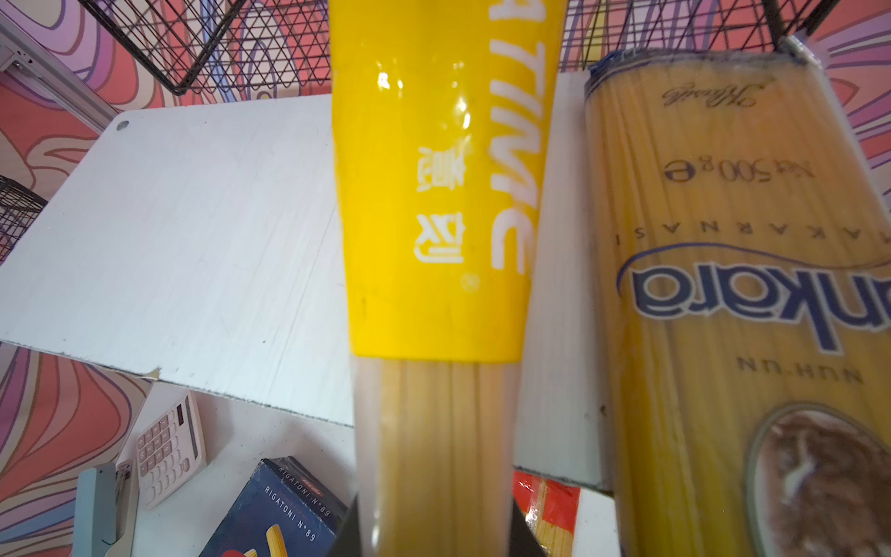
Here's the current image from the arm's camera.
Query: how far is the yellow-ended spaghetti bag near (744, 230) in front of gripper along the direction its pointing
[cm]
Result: 3.4 cm
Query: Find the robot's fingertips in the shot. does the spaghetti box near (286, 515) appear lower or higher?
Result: lower
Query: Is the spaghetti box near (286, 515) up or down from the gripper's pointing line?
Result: down
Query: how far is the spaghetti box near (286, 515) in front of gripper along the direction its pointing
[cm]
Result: 15.7 cm
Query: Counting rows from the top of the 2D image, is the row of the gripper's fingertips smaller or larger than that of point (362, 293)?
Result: larger
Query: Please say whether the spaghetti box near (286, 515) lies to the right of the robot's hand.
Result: nope
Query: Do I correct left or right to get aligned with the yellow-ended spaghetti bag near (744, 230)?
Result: right
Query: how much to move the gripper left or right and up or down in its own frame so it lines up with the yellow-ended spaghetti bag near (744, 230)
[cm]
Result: right 10.4 cm, then up 5.5 cm
